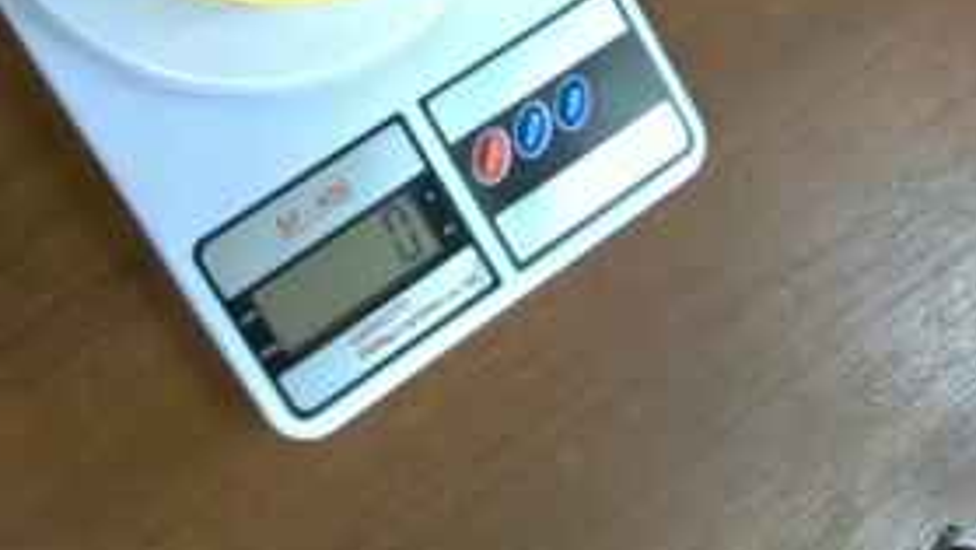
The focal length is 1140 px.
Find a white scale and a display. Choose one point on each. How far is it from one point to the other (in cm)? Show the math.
White scale: pixel (376, 148), depth ≈ 30.9 cm
Display: pixel (383, 246), depth ≈ 30.9 cm
Offset across the image ≈ 2.7 cm
Depth offset = 30.9 - 30.9 = 0.0 cm
Total distance = √(offset across the image² + depth offset²) = √(2.7² + 0.0²) = 2.7 cm
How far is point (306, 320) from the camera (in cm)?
30.3
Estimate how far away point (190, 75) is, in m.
0.286
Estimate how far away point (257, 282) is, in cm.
30.0
